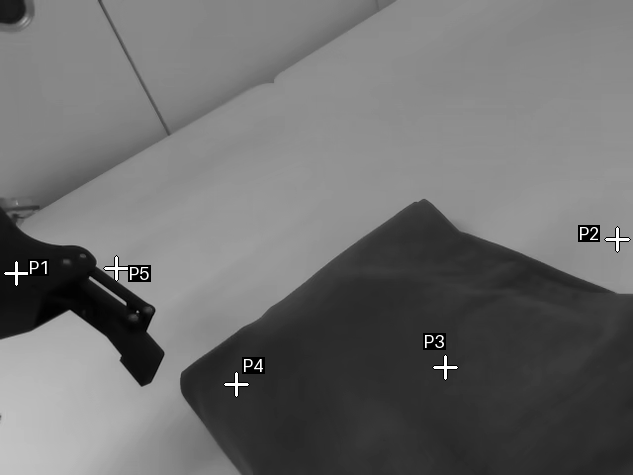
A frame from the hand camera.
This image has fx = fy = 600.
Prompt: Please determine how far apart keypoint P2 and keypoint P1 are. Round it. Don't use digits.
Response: thirty-six centimetres

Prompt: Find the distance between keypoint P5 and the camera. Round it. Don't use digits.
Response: fifty-eight centimetres

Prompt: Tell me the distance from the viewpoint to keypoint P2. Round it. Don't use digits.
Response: forty centimetres

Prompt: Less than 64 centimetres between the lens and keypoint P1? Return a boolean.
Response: true

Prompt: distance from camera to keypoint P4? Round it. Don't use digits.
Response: forty-one centimetres

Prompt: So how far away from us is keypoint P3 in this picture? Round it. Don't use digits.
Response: thirty-seven centimetres

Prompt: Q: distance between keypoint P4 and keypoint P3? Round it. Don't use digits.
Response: fourteen centimetres

